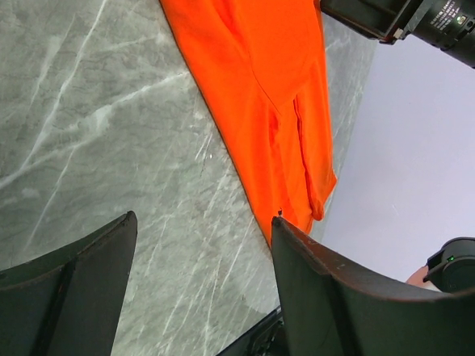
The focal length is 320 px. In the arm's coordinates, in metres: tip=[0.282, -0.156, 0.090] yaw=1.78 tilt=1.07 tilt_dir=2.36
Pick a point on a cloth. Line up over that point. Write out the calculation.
Cloth: pixel (251, 44)
Going straight down, the gripper lands at: (95, 185)
Error right in the image: about 0.155 m
Error up in the image: about 0.083 m
Image right, in the arm's axes = (cos(yaw), sin(yaw)) = (cos(1.78), sin(1.78)) = (-0.208, 0.978)
Image up, in the arm's axes = (-sin(yaw), cos(yaw)) = (-0.978, -0.208)
Move = error right * image right + error up * image up = 0.155 * (-0.208, 0.978) + 0.083 * (-0.978, -0.208) = (-0.113, 0.134) m
Goal = tip + move = (0.282, -0.156) + (-0.113, 0.134) = (0.169, -0.022) m
Length of the move = sqrt((-0.113)^2 + 0.134^2) = 0.175 m
Lined up already (within 0.02 m)? 0.175 >= 0.02, so no
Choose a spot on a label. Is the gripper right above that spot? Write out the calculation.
Label: pixel (447, 14)
Going straight down, the gripper lands at: (95, 185)
Error right in the image: about 0.351 m
Error up in the image: about 0.118 m
Image right, in the arm's axes = (cos(yaw), sin(yaw)) = (cos(1.78), sin(1.78)) = (-0.208, 0.978)
Image up, in the arm's axes = (-sin(yaw), cos(yaw)) = (-0.978, -0.208)
Move = error right * image right + error up * image up = 0.351 * (-0.208, 0.978) + 0.118 * (-0.978, -0.208) = (-0.188, 0.319) m
Goal = tip + move = (0.282, -0.156) + (-0.188, 0.319) = (0.094, 0.163) m
Length of the move = sqrt((-0.188)^2 + 0.319^2) = 0.370 m
Lined up (within 0.02 m)? 0.370 >= 0.02, so no
